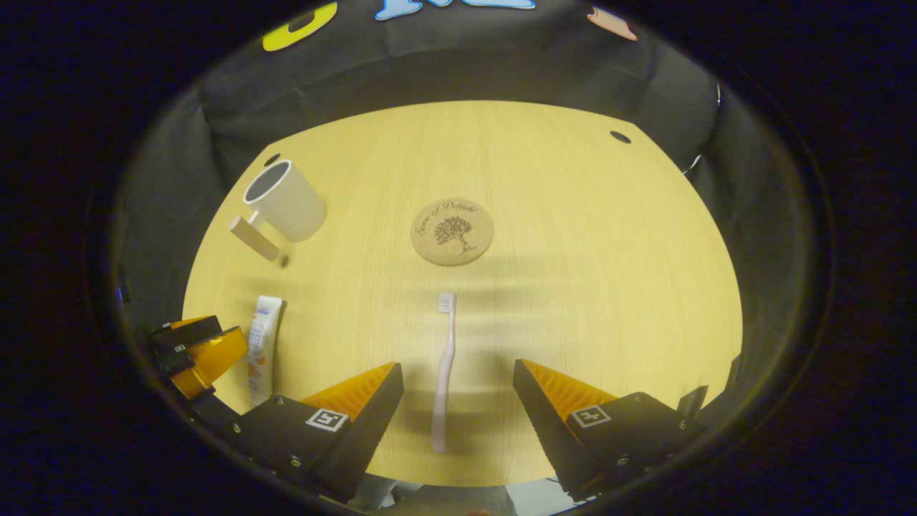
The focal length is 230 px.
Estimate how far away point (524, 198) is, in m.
0.282
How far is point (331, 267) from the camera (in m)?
0.253
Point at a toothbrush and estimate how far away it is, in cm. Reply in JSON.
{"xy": [447, 298], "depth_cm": 22.8}
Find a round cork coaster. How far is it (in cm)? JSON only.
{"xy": [453, 224], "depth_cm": 26.3}
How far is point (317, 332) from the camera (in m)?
0.216
